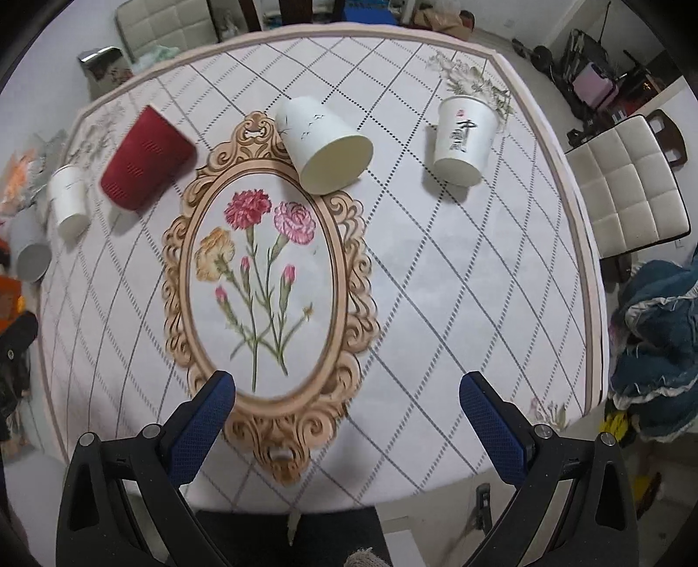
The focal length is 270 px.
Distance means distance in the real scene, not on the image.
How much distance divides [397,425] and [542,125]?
0.495 metres

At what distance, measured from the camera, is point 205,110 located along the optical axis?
0.815ft

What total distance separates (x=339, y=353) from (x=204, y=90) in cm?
38.8

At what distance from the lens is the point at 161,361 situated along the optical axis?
21.9 cm

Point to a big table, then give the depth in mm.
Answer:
(458, 279), 248 mm

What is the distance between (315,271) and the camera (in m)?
0.239

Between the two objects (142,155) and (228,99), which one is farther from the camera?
(228,99)

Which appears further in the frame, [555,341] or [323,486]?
[555,341]

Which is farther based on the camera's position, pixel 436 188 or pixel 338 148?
pixel 436 188

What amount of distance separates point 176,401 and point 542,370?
404 mm

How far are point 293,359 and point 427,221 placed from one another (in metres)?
0.182

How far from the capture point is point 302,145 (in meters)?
0.191

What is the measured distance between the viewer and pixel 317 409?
0.744 feet

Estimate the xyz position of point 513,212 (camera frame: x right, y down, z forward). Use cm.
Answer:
(19.6, -9.9, 26.2)

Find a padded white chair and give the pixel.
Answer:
(628,192)

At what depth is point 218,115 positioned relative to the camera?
24.9cm

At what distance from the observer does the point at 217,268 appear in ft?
0.764

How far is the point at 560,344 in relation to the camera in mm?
252

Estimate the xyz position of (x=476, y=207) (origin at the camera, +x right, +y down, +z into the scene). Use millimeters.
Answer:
(141, -97, 258)
